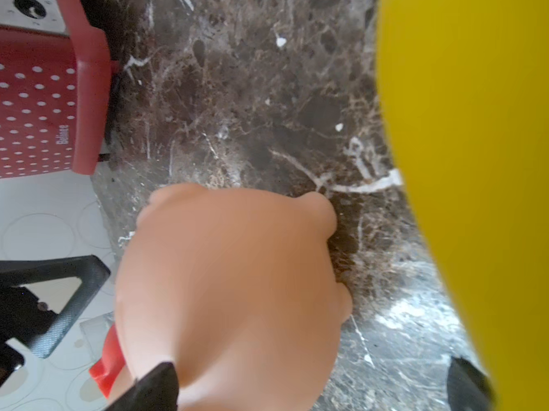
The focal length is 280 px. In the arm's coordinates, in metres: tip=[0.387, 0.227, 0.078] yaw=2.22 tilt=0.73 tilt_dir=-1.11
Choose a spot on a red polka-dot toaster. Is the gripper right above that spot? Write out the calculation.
Red polka-dot toaster: pixel (15, 65)
Going straight down, the gripper lands at: (398, 291)
Offset right in the picture ≈ -0.324 m
Offset up in the picture ≈ 0.115 m
Picture right, in the arm's axes = (cos(yaw), sin(yaw)) = (cos(2.22), sin(2.22)) = (-0.605, 0.797)
Picture up, in the arm's axes = (-sin(yaw), cos(yaw)) = (-0.797, -0.605)
Move = offset right · picture right + offset up · picture up = -0.324 · (-0.605, 0.797) + 0.115 · (-0.797, -0.605) = (0.104, -0.328) m
New position = tip + move = (0.387, 0.227) + (0.104, -0.328) = (0.491, -0.101) m
Distance to move = √(0.104² + (-0.328)²) = 0.344 m
Lined up (within 0.02 m)? 0.344 ≥ 0.02, so no
